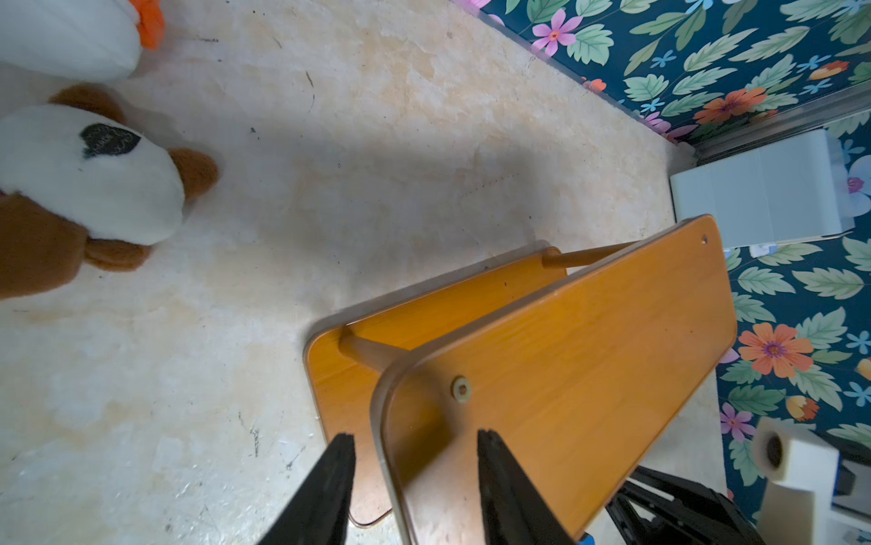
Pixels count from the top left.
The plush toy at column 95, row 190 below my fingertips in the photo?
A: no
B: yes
A: no
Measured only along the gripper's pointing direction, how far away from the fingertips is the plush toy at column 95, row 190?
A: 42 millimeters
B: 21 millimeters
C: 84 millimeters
C: 84 millimeters
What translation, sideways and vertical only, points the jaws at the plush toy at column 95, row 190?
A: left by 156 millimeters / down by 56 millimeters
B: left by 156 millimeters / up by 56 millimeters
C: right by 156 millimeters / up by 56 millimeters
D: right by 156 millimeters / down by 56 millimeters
B: left by 156 millimeters / up by 56 millimeters
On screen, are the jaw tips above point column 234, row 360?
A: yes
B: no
B: no
